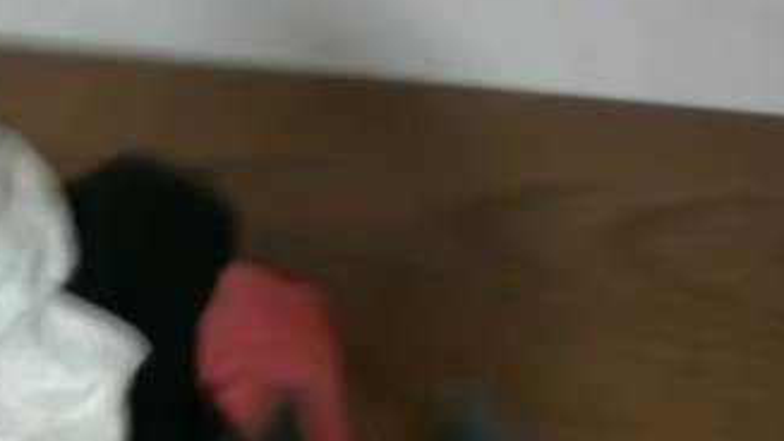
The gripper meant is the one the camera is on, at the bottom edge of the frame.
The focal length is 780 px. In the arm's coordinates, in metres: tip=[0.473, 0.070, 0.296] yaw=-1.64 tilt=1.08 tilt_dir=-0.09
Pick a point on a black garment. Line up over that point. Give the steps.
Black garment: pixel (157, 226)
Where the gripper would land: below the picture
Offset right in the picture ≈ -0.106 m
Offset up in the picture ≈ 0.179 m
Picture right, in the arm's axes = (cos(yaw), sin(yaw)) = (cos(-1.64), sin(-1.64)) = (-0.069, -0.998)
Picture up, in the arm's axes = (-sin(yaw), cos(yaw)) = (0.998, -0.069)
Move = offset right · picture right + offset up · picture up = -0.106 · (-0.069, -0.998) + 0.179 · (0.998, -0.069) = (0.186, 0.093) m
Target = tip + move = (0.473, 0.070) + (0.186, 0.093) = (0.659, 0.163) m
Length of the move = √(0.186² + 0.093²) = 0.208 m
Lined up to begin with (within 0.02 m)? 0.208 ≥ 0.02, so no
